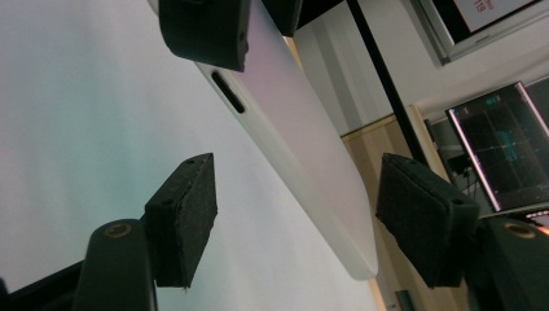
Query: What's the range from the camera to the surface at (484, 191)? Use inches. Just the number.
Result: 57.8
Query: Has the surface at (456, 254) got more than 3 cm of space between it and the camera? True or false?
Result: true
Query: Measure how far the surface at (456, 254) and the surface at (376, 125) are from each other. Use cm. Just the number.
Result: 143.1
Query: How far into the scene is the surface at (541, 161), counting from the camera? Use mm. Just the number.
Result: 1365
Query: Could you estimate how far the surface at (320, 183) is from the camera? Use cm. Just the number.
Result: 11.1
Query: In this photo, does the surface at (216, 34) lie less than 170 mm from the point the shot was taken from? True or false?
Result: true
